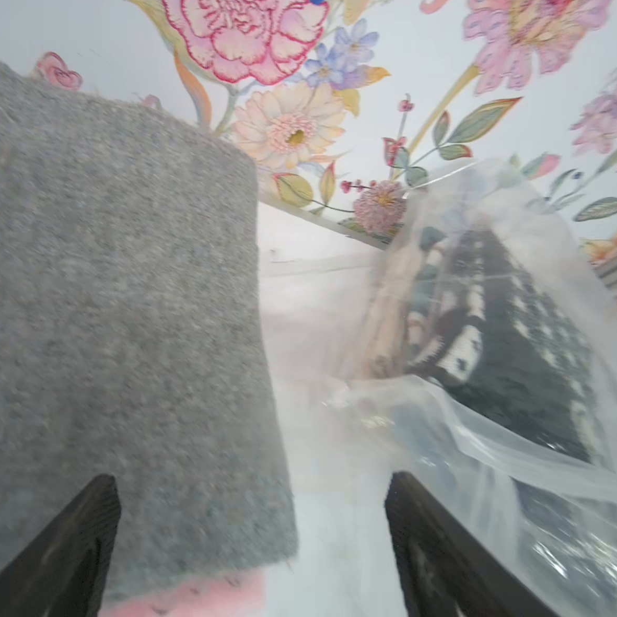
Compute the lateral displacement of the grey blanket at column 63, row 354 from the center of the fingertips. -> left: 9.4 cm
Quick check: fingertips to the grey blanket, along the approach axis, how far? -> 8.0 cm
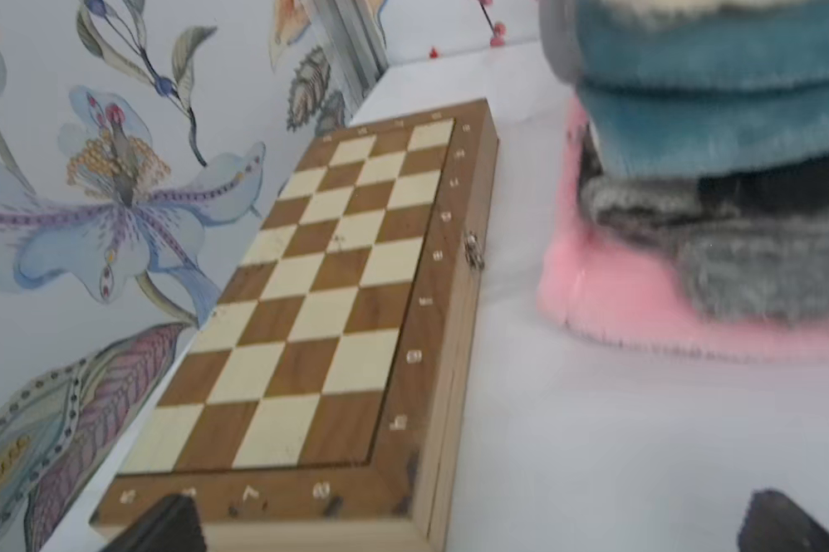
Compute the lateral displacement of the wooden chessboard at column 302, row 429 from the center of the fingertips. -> left: 6.0 cm
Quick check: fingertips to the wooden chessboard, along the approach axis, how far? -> 7.9 cm
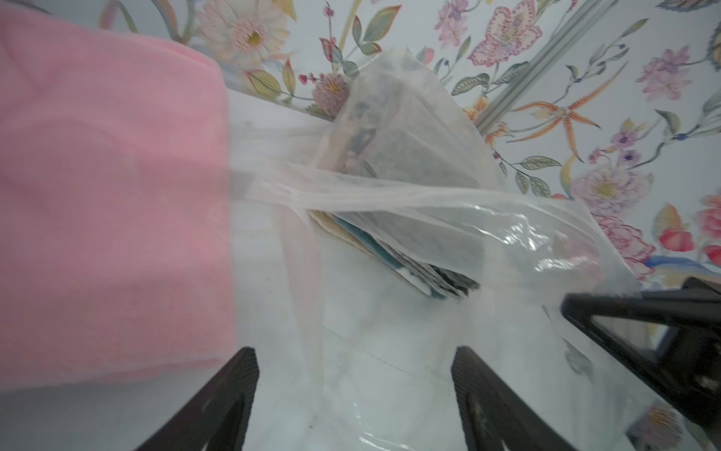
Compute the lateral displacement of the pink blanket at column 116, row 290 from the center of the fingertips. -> left: 15.9 cm
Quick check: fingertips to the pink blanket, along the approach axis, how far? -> 6.7 cm
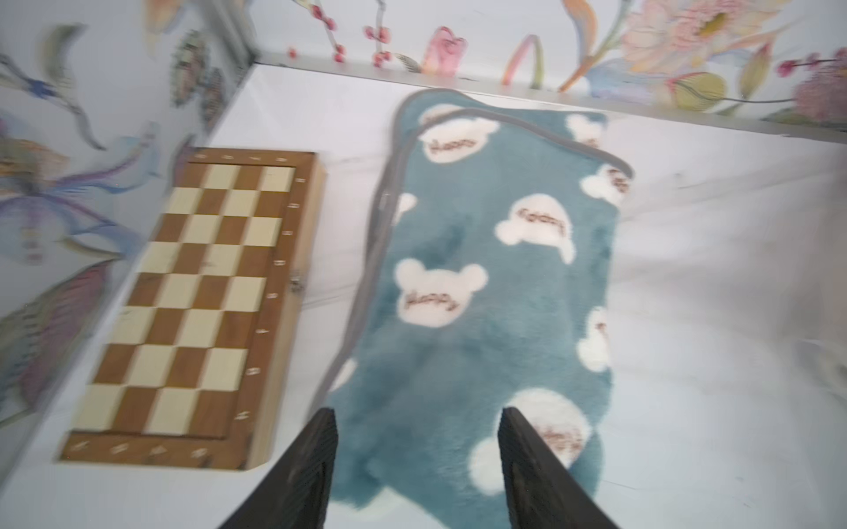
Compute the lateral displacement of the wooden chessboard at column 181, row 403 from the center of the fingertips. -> left: 15.9 cm
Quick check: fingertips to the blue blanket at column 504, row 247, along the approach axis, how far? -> 14.5 cm
